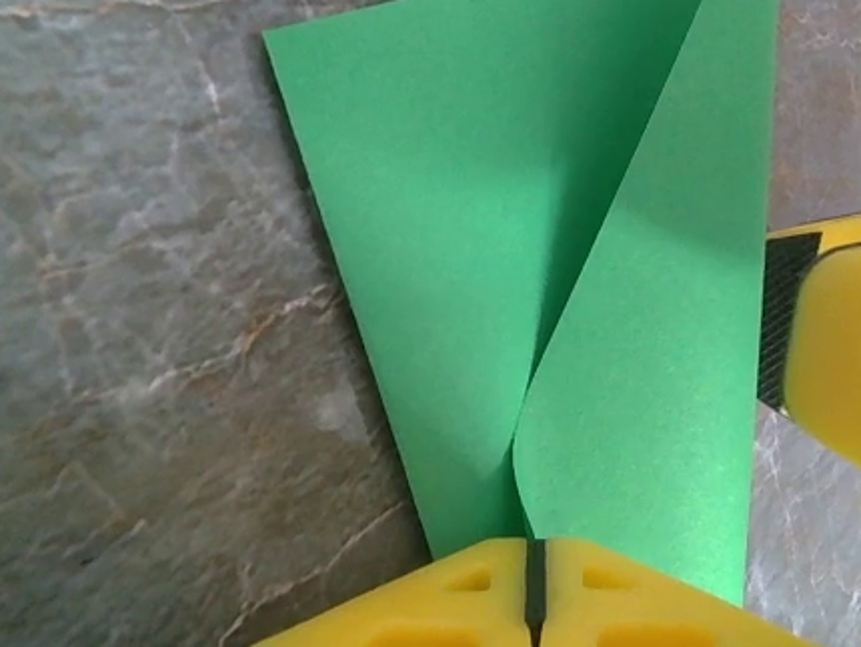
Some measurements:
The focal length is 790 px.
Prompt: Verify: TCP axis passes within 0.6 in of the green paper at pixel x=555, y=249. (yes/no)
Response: No

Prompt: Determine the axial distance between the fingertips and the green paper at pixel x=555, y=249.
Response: Looks like 2.0 cm.

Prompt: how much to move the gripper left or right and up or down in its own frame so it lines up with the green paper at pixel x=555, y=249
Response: Move 0.2 cm right and 3.4 cm up.

